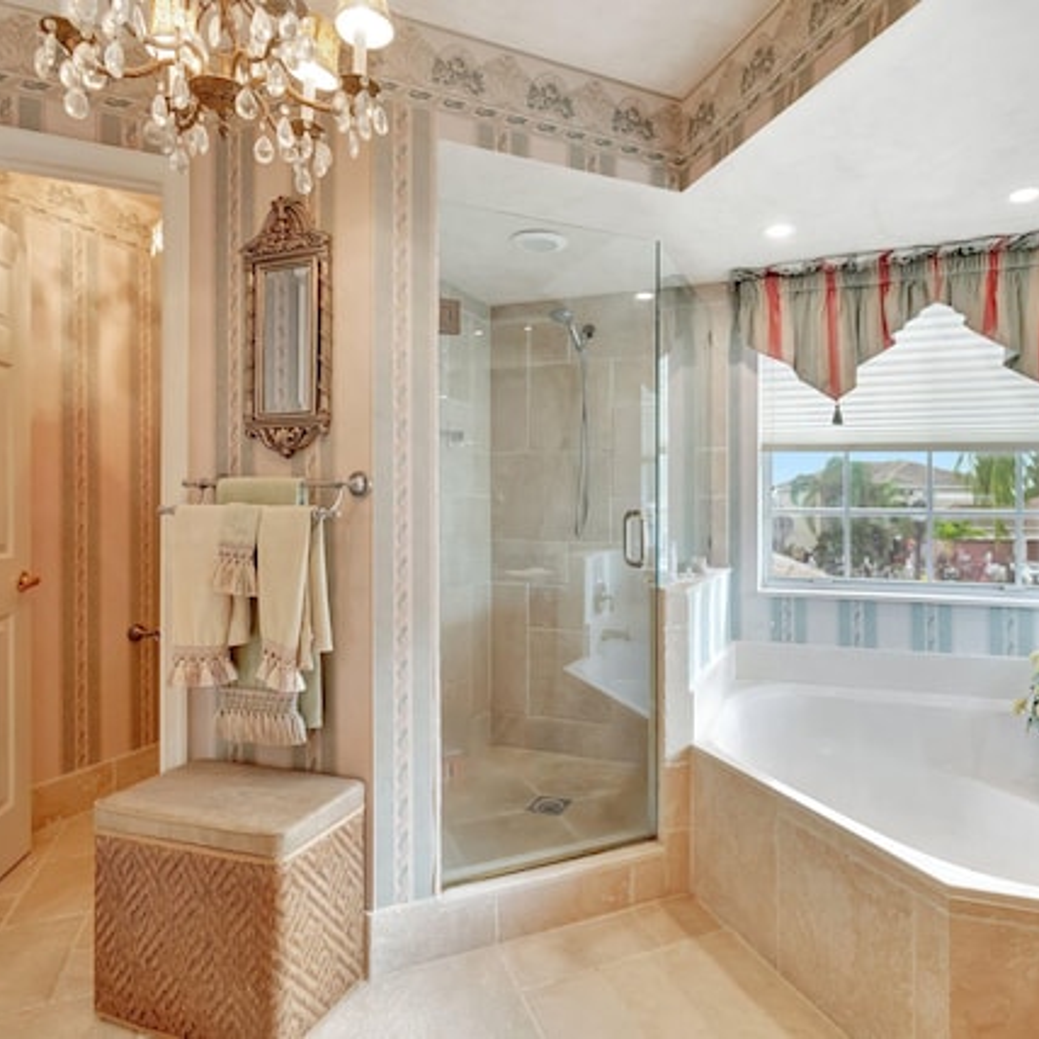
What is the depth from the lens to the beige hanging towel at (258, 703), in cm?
175.2
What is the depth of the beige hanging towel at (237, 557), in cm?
171.3
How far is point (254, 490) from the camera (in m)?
1.752
